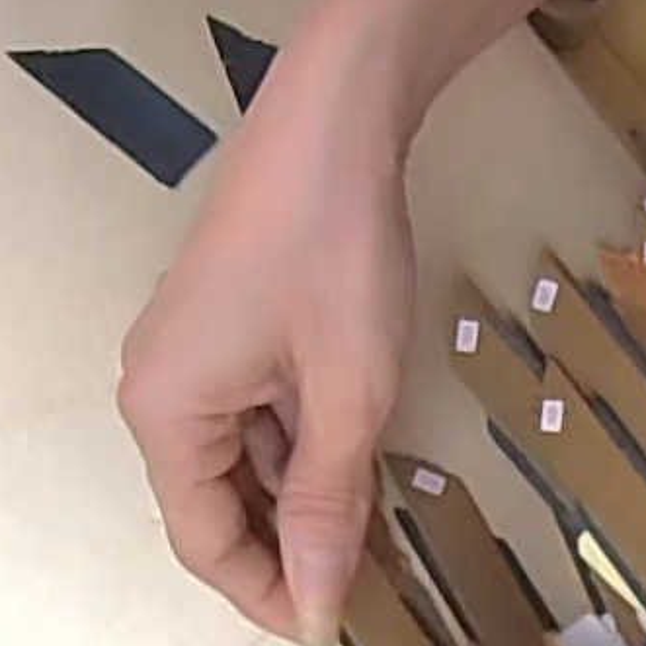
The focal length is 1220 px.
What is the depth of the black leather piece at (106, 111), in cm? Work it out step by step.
Edges: (10, 51), (176, 186)
Actual size ≈ 6.5 cm
Apparent size = √((176 − 10)² + (186 − 51)²) = 214 px
Depth = focal length × actual size / apparent size = 1220 × 6.5 / 214 = 37.1 cm
